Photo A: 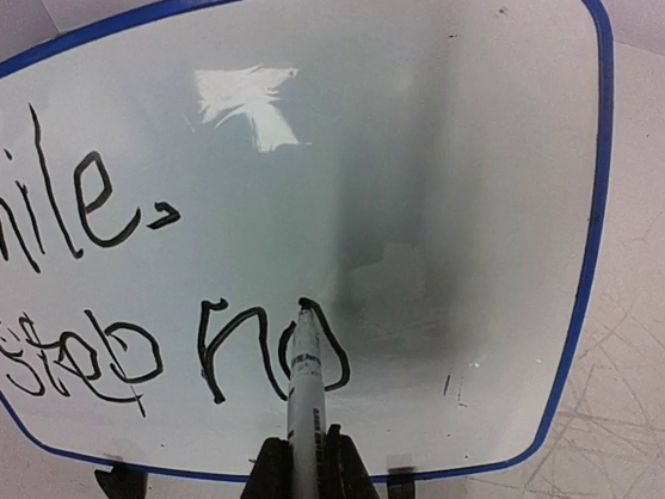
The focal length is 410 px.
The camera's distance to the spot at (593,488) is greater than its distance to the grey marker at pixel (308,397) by 8.0 centimetres.
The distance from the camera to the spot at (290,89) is 10.8 centimetres.
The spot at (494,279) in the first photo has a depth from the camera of 13.1 centimetres.
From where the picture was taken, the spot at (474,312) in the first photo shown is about 13.7 centimetres away.
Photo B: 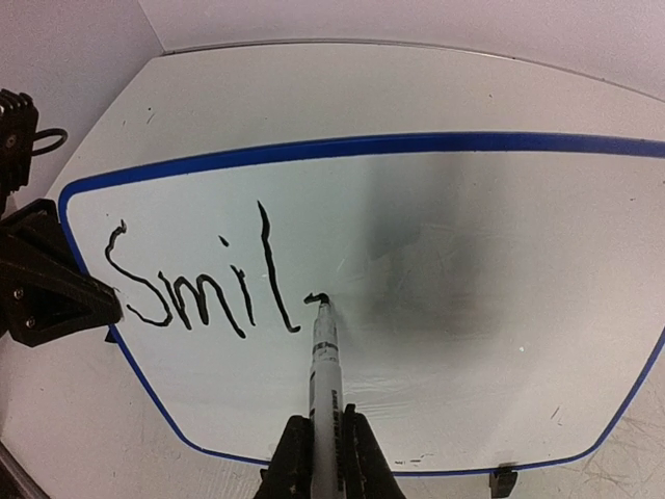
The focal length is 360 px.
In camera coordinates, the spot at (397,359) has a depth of 14.9 centimetres.
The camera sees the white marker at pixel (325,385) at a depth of 10.0 centimetres.
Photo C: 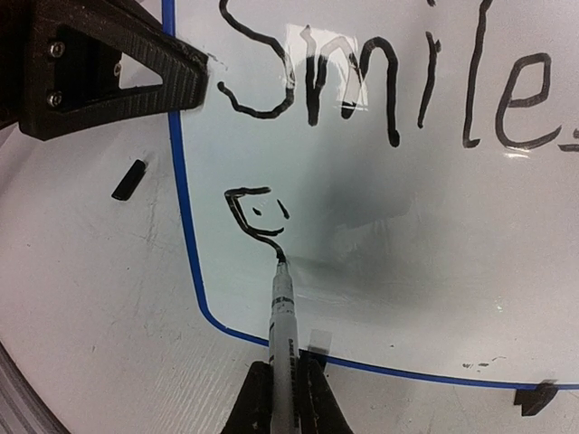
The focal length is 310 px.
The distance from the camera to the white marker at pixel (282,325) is 10.3 centimetres.
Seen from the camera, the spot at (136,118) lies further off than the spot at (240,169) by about 18.4 centimetres.
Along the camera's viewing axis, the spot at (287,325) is 10.3 centimetres out.
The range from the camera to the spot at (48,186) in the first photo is 12.2 centimetres.
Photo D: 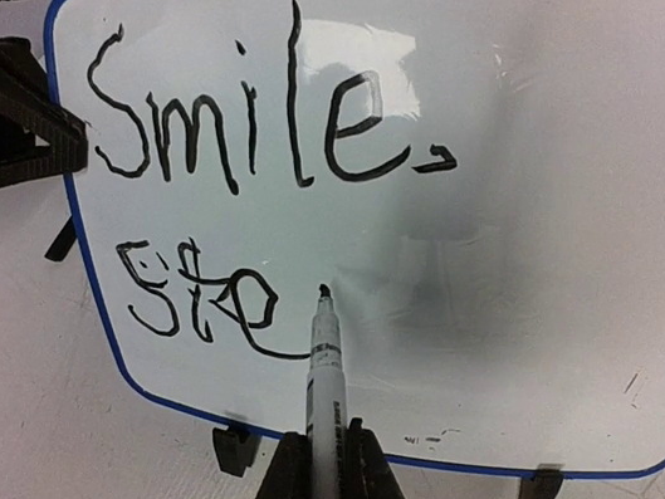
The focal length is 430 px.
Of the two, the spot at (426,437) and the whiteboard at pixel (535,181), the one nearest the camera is the whiteboard at pixel (535,181).
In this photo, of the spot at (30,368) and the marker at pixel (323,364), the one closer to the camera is the marker at pixel (323,364).
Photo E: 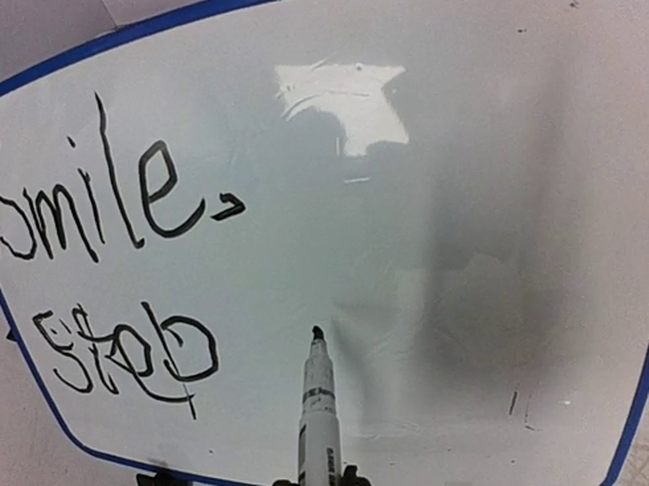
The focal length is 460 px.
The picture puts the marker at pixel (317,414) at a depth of 10.6 centimetres.
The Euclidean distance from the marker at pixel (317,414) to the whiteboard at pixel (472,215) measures 7.1 centimetres.
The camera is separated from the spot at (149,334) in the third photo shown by 20.7 centimetres.
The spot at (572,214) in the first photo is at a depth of 12.0 centimetres.
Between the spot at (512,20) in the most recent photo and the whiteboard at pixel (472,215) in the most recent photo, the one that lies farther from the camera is the whiteboard at pixel (472,215) in the most recent photo.
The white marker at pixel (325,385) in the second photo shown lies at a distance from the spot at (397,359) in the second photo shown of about 5.9 centimetres.
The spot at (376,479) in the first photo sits 18.0 centimetres from the camera.
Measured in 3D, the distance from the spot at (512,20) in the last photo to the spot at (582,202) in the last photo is 5.6 centimetres.
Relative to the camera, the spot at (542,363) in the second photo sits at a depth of 13.8 centimetres.
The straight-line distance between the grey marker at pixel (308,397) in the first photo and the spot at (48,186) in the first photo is 11.5 centimetres.
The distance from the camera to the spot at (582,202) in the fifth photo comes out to 11.9 centimetres.
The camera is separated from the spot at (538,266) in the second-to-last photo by 13.2 centimetres.
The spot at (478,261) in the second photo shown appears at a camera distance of 11.9 centimetres.
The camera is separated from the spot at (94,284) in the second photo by 15.9 centimetres.
